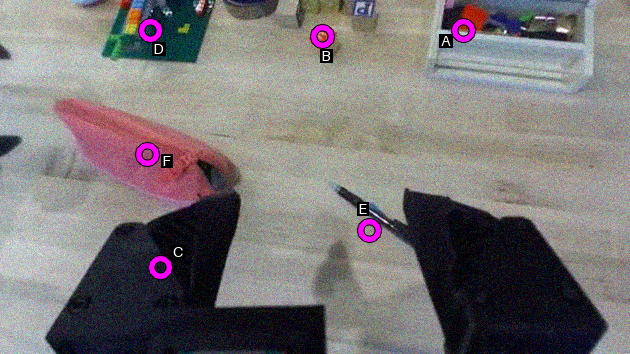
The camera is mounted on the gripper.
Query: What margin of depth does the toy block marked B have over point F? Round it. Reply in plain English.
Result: It's 0.08 m deeper.
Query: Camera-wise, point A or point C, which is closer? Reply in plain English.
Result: Point C is in front.
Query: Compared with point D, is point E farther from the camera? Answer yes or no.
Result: no
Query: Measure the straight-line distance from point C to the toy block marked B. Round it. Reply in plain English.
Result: I'd say 0.43 m.
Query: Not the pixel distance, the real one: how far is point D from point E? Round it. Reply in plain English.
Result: Estimated: 0.46 m.
